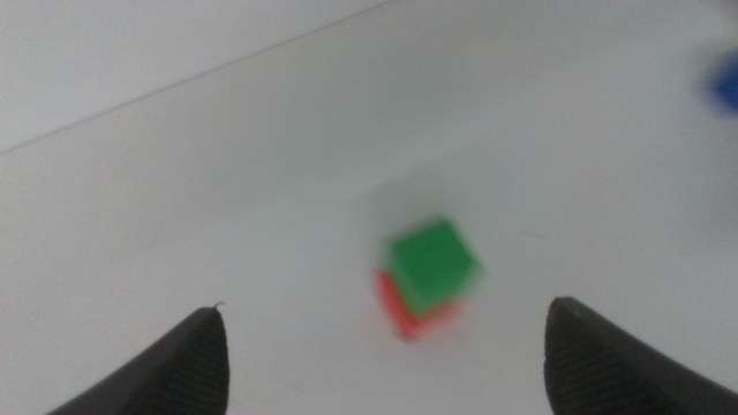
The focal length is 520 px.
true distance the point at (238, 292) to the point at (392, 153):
21.0 cm.
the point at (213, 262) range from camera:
48.2 cm.
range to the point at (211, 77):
59.8 cm.
